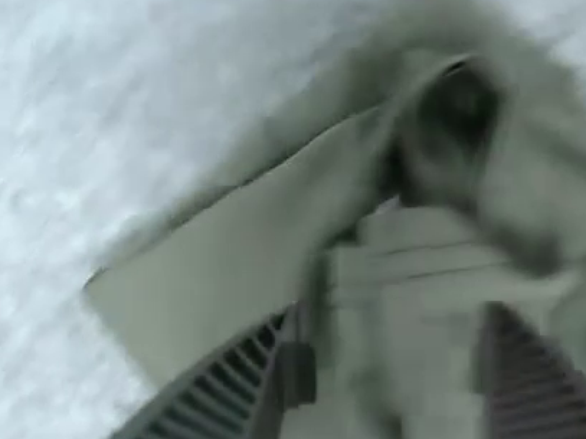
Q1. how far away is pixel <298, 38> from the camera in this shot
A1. 20.8 cm.

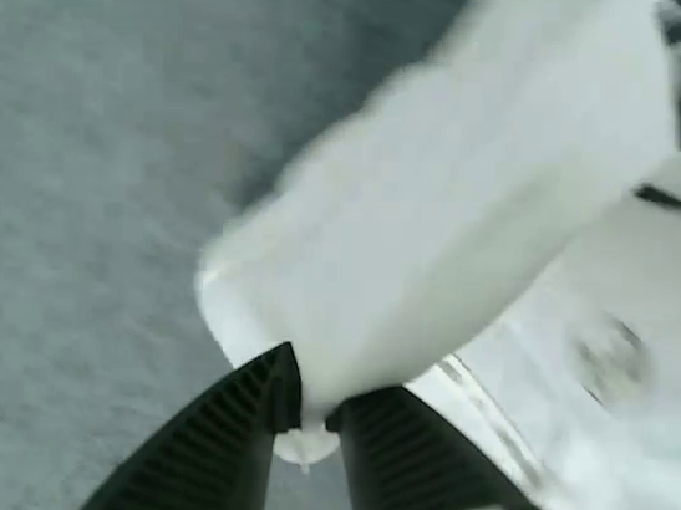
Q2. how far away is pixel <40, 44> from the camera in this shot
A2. 22.0 cm.

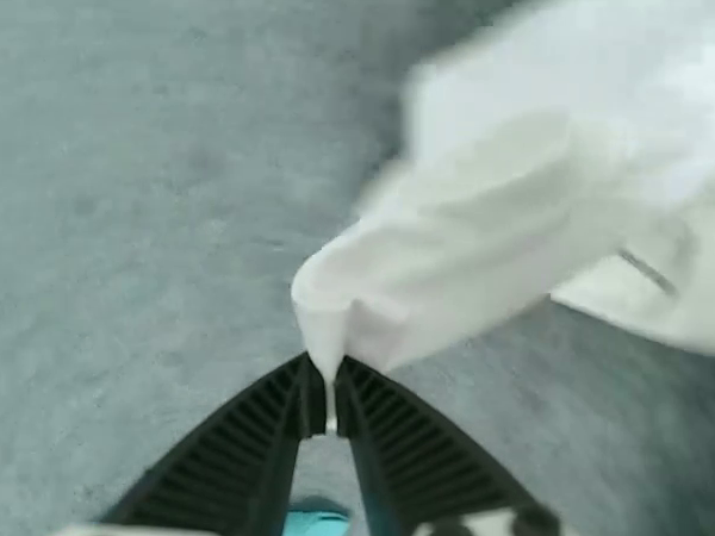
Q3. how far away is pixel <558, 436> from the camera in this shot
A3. 24.6 cm.

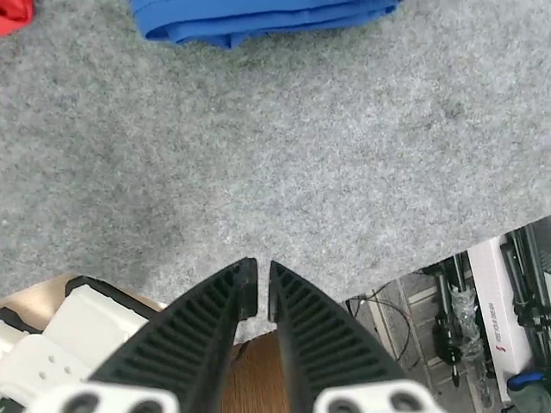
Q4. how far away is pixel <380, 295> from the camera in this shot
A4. 110.8 cm.

